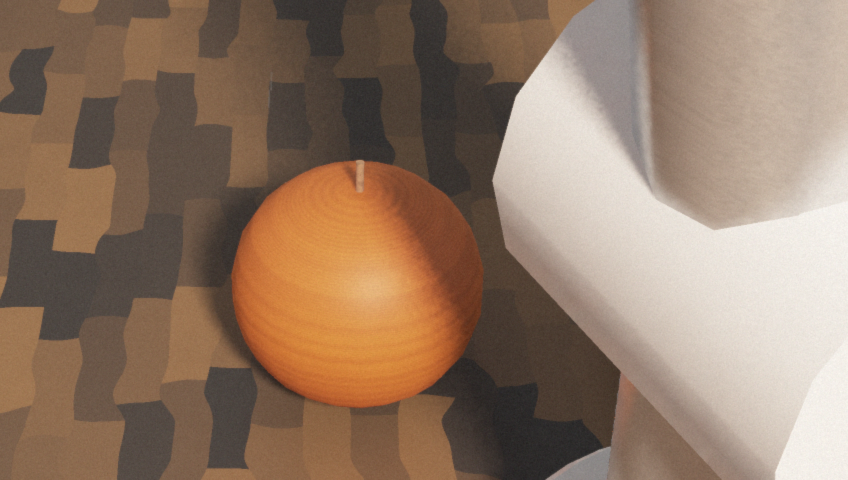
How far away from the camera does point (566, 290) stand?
0.424m

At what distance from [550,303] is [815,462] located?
271 millimetres

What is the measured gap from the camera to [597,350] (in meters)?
0.616

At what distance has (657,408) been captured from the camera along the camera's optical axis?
0.405m

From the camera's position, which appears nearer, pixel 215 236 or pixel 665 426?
pixel 665 426

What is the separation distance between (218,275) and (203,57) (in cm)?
14.1

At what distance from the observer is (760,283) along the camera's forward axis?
0.364 meters

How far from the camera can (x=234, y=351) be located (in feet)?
2.000

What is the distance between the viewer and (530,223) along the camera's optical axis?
425 millimetres

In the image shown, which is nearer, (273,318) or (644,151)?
(644,151)

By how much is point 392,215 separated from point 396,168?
30 millimetres

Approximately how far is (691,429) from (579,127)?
0.228ft

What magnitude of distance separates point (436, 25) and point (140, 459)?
0.276 meters

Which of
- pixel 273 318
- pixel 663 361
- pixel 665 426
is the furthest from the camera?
pixel 273 318

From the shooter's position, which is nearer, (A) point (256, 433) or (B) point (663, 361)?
(B) point (663, 361)

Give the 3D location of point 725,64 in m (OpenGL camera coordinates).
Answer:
(0.056, 0.032, -0.347)

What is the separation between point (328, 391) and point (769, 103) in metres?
0.242

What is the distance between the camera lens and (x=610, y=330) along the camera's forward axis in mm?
409

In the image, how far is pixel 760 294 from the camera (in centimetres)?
36.3

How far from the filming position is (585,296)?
414 millimetres

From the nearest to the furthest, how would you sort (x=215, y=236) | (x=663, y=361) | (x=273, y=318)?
(x=663, y=361)
(x=273, y=318)
(x=215, y=236)

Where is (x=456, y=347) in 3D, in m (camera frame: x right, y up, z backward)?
(0.010, -0.032, -0.567)

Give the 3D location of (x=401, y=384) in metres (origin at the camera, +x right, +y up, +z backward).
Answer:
(-0.007, -0.043, -0.561)
